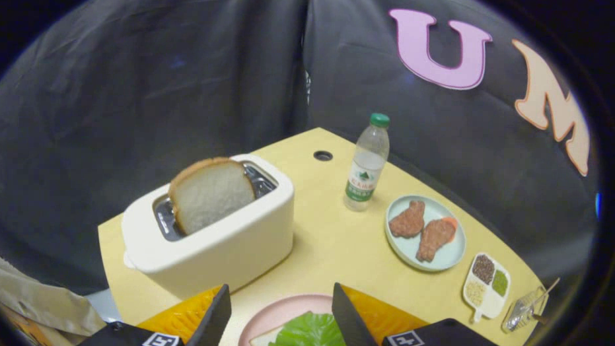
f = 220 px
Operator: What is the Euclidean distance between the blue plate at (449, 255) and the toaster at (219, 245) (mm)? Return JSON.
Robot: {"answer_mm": 442}
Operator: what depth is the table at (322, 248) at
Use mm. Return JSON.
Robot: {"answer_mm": 373}
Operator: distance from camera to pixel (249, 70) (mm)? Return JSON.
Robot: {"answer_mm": 654}
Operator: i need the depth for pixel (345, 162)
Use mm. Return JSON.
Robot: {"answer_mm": 624}
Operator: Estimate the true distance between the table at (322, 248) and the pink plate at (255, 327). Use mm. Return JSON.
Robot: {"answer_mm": 200}
